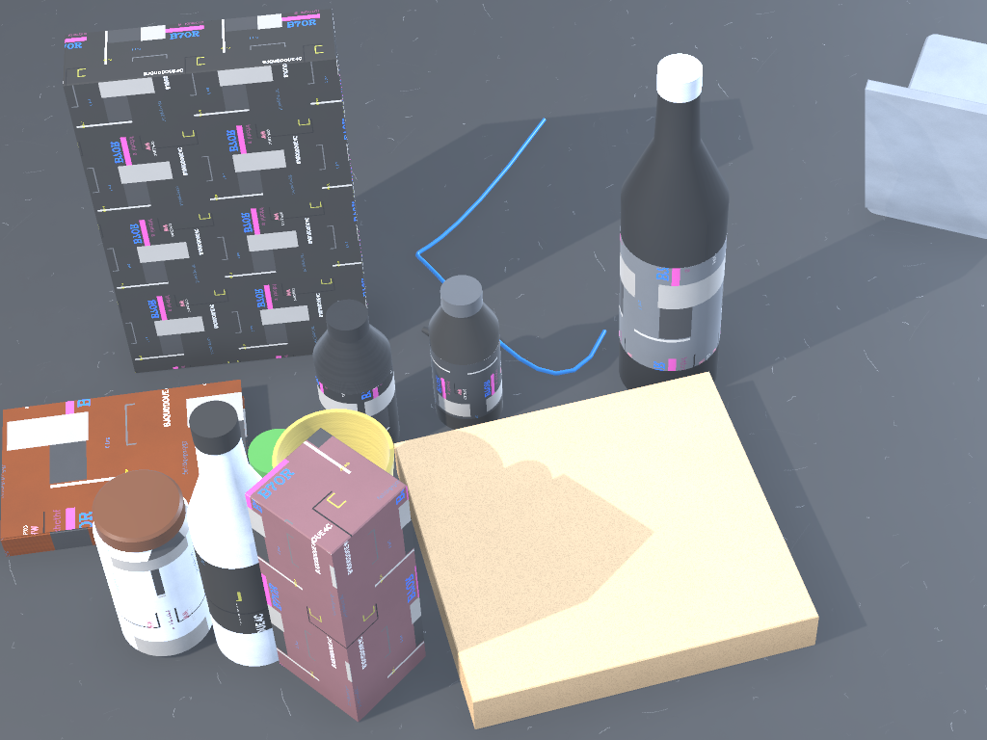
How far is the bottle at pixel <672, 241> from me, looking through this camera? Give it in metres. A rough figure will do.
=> 1.5 metres
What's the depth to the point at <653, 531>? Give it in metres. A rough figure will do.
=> 1.5 metres
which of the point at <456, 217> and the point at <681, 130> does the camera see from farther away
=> the point at <456, 217>
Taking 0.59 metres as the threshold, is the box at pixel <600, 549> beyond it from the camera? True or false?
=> true
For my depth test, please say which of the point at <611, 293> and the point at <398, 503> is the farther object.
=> the point at <611, 293>
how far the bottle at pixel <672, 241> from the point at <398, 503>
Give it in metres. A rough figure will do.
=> 0.3 metres
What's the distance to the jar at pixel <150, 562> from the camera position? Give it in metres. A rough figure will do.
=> 1.4 metres
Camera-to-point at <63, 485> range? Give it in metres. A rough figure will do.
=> 1.5 metres
